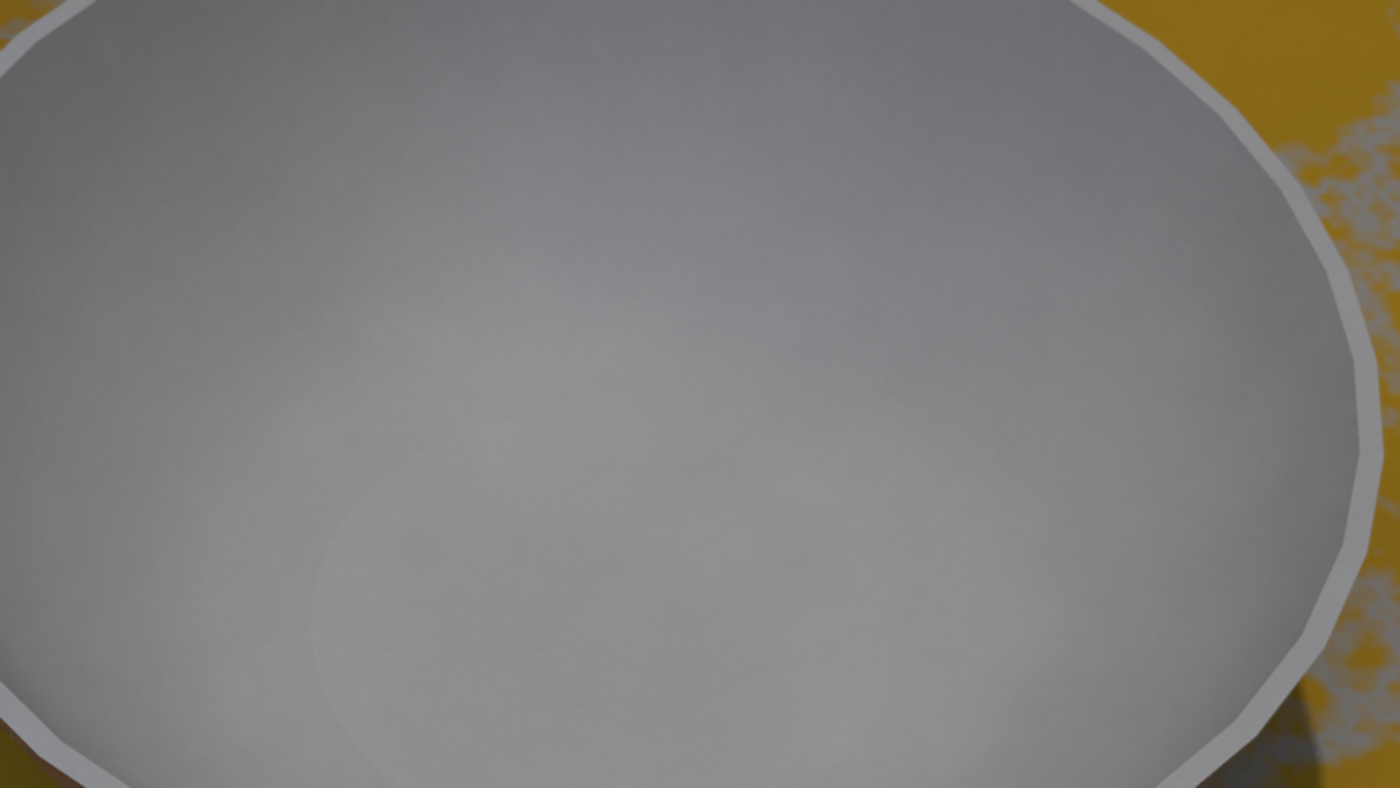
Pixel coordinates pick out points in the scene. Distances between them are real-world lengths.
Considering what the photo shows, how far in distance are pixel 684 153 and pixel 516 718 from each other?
0.097m

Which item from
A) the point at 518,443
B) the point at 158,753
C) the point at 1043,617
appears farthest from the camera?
the point at 518,443

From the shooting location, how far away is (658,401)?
18.70 inches

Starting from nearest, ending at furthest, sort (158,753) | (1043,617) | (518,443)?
(158,753), (1043,617), (518,443)

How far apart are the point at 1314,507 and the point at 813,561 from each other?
0.268 feet

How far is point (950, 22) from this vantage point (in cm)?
46.7

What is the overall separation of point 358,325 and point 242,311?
0.018 m

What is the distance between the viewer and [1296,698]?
450 mm

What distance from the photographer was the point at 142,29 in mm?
447

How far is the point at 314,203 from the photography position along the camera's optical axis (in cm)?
46.9

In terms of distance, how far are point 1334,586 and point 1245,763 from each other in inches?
2.65

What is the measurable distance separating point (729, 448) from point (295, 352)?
65 mm

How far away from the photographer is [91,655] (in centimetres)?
41.1

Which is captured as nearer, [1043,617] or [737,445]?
[1043,617]

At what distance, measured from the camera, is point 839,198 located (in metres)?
0.478

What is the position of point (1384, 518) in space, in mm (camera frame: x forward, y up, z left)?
(476, -19, -102)

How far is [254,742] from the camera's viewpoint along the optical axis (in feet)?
1.386

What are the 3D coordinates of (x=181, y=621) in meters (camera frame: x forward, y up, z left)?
(0.431, -0.031, 0.070)

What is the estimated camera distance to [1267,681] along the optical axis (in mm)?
369

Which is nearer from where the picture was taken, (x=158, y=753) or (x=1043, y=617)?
(x=158, y=753)

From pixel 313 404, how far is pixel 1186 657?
0.134 metres

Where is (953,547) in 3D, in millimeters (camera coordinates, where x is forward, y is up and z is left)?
(456, -22, -36)

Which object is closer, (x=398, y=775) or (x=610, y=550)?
(x=398, y=775)
